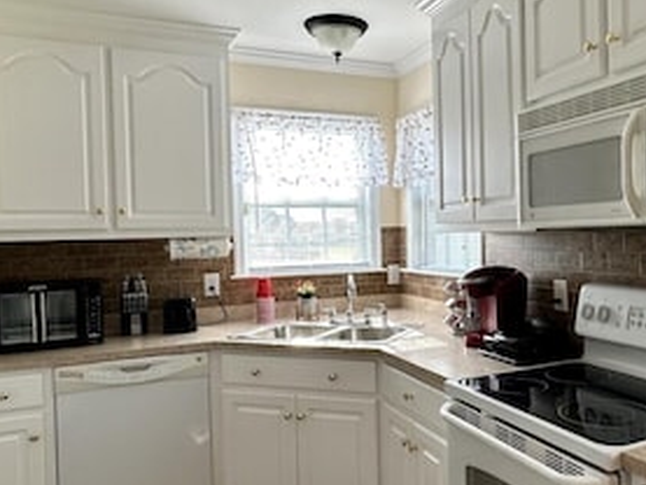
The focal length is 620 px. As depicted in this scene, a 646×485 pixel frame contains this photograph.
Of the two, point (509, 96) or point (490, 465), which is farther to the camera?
point (509, 96)

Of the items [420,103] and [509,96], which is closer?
[509,96]

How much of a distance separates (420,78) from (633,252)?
1.94 meters

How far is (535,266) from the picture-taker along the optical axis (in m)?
2.48

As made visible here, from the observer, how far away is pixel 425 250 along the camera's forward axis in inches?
146

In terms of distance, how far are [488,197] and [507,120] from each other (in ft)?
0.97

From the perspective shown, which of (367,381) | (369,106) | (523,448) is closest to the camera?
(523,448)

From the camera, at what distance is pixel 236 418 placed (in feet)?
9.73

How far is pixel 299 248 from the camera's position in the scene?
3803mm

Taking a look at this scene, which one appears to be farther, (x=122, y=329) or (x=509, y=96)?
(x=122, y=329)

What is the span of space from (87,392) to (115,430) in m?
0.20

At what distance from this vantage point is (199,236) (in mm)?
3291

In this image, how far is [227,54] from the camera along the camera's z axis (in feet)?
10.8

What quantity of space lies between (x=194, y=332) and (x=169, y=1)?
1563 mm

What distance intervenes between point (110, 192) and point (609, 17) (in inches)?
91.9

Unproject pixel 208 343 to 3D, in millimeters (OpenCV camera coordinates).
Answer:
(-481, 462, 3000)

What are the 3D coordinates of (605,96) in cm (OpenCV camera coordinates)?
(76, -39, 155)

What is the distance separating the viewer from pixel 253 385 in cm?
292

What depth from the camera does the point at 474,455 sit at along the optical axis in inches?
68.5

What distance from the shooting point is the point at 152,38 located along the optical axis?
3.16m

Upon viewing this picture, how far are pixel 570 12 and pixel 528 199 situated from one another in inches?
22.5

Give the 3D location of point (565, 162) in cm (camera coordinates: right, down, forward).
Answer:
(71, -24, 172)

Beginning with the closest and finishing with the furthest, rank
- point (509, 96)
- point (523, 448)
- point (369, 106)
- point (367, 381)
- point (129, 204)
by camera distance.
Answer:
point (523, 448), point (509, 96), point (367, 381), point (129, 204), point (369, 106)
